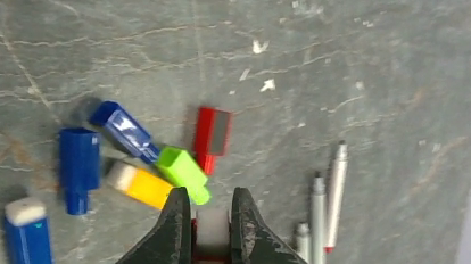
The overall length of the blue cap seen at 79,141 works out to 3 cm.
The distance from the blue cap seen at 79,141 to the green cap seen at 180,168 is 5 cm.
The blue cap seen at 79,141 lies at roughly 17 cm from the camera.
